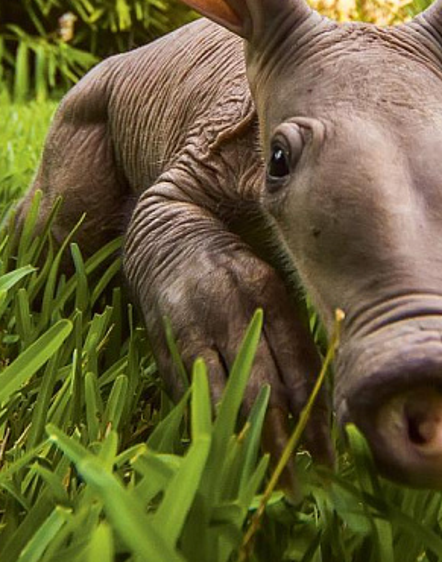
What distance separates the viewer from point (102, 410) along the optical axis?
3.71 ft

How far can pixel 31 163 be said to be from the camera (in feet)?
9.40

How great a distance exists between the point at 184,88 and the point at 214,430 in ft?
2.89

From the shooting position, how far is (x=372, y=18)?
765cm

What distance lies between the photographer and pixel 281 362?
3.39 feet

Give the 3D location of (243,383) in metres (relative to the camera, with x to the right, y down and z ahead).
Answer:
(0.02, 0.10, 0.84)

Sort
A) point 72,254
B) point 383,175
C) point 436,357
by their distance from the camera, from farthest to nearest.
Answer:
point 72,254, point 383,175, point 436,357

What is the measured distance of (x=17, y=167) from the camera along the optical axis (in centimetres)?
274

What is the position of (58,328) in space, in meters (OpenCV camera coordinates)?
(-0.19, 0.05, 1.04)

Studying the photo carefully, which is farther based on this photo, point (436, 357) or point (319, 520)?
point (319, 520)

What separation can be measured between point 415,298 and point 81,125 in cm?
109

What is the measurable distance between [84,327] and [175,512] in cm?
76

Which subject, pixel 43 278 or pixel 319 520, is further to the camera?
pixel 43 278

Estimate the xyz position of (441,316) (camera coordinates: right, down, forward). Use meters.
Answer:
(0.21, 0.03, 0.77)

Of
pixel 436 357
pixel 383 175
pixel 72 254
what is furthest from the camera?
pixel 72 254

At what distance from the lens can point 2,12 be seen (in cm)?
573

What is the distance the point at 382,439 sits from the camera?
28.9 inches

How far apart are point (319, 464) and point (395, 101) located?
44 cm

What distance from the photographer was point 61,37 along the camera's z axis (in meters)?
6.07

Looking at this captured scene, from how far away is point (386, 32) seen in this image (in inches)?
43.1

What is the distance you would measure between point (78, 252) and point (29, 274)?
0.12m

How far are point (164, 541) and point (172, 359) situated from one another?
1.81 ft
